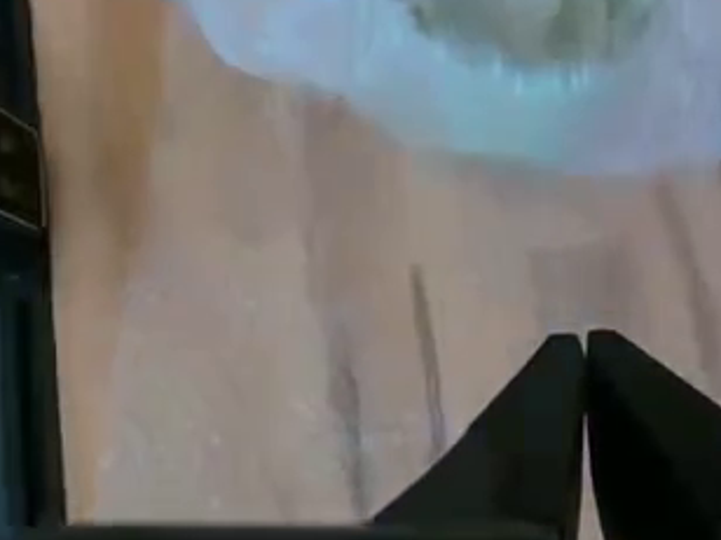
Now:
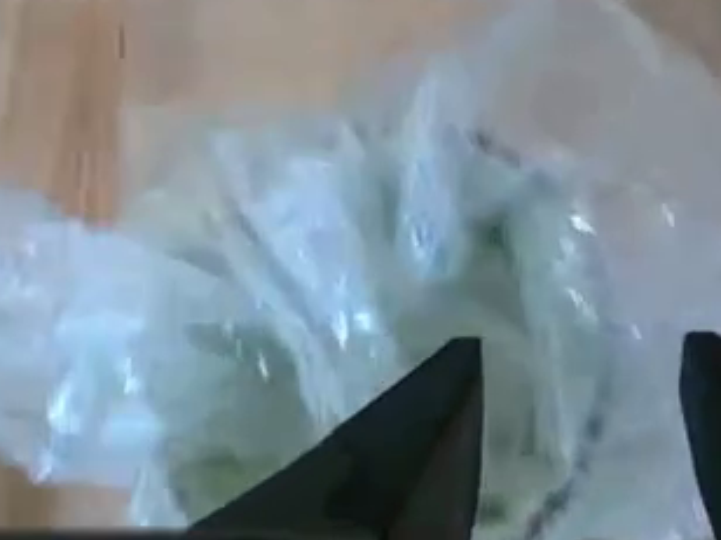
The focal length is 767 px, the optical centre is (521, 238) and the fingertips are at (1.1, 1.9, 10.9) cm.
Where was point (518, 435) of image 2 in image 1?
[603, 5]
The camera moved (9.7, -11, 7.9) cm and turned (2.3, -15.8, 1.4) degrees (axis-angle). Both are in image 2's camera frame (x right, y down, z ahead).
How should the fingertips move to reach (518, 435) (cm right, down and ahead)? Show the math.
Same point in image 1: (603, 5)
Lens distortion: small
Corrected for the turn = (603, 5) rotated by (-2.3, 15.8, -1.4) degrees = (821, 19)
Shift in y = 19 − 435 = -416 px
Pixels from centre = 19 − 238 = -219 px
Depth = (focal length × move down − pixels from centre × move ahead) / shift = (767 × (-11) − (-219) × 7.9) / (-416) = (-8437 − (-1730.1)) / (-416) = -6706.9 / (-416) = 16.1 cm
Right of the camera = (x − centre x) × depth / focal length = (518 − 521) × 16.1 / 767 = -0.1 cm
Down from the camera = (y − centre y) × depth / focal length = (435 − 238) × 16.1 / 767 = 4.1 cm
From the fingertips = (right, down, depth) − fingertips = (-0.1, 4.1, 16.1) − (1.1, 1.9, 10.9) = (-1.2, 2.2, 5.2) cm
Between the fingers? no
